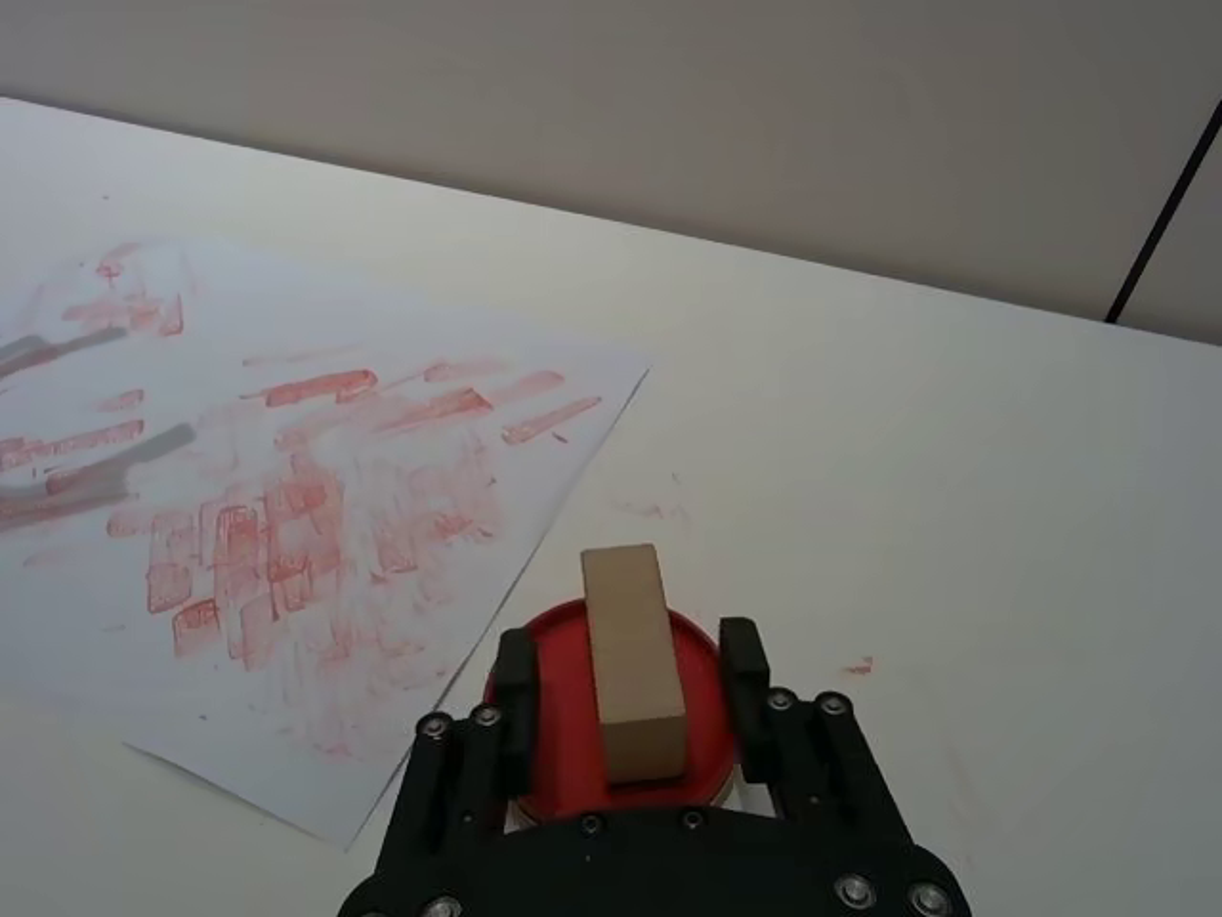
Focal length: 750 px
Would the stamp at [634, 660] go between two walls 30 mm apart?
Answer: yes
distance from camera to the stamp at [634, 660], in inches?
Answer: 6.0
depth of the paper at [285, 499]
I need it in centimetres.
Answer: 24.7
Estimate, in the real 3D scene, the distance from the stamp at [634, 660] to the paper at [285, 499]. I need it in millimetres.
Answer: 149
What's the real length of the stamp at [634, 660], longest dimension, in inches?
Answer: 1.9
